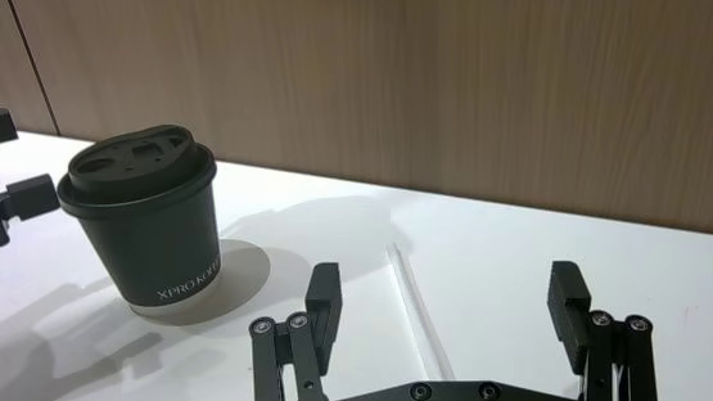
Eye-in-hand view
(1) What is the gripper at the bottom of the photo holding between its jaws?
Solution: It isn't holding anything; its jaws are open.
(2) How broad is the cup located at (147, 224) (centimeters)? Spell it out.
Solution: Eight centimetres.
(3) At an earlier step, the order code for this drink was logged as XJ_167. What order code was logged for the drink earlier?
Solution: The order code logged for the drink was XJ_167.
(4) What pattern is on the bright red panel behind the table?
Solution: The panel behind the table isn't bright red; it is brown with a wood-grain look.
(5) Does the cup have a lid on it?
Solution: Yes, the cup has a lid on it.
